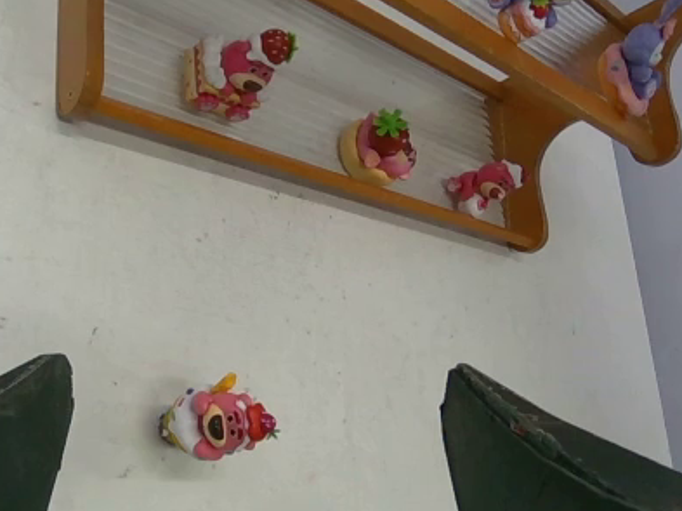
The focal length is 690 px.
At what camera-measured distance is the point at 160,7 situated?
46.6cm

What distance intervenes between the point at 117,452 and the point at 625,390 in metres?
0.652

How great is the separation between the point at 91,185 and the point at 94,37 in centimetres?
8.2

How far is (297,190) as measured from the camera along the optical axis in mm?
514

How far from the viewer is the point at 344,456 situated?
0.471 m

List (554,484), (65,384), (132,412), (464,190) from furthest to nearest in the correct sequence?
(464,190) > (132,412) > (65,384) > (554,484)

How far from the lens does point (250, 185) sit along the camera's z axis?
481mm

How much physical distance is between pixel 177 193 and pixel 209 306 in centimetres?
7.5

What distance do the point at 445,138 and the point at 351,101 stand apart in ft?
0.436

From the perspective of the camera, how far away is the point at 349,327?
1.681 feet

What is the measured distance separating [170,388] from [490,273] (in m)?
0.381

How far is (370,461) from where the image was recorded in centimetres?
48.9

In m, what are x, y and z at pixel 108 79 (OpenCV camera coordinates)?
(-0.144, -0.109, 0.418)

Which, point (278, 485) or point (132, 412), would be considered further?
point (278, 485)

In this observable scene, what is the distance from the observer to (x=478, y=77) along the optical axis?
73.4 cm

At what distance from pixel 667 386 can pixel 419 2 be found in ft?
2.433

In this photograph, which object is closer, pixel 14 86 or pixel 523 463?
pixel 523 463

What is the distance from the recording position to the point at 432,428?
0.549m

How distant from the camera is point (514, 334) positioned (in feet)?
2.218

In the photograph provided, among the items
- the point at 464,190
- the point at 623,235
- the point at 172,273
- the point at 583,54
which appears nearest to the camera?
the point at 172,273

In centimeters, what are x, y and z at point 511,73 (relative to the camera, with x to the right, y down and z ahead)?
(11.1, -11.9, 46.8)

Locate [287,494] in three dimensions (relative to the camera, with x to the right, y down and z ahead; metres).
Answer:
(-0.034, 0.152, 0.426)

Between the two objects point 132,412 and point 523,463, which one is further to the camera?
point 132,412
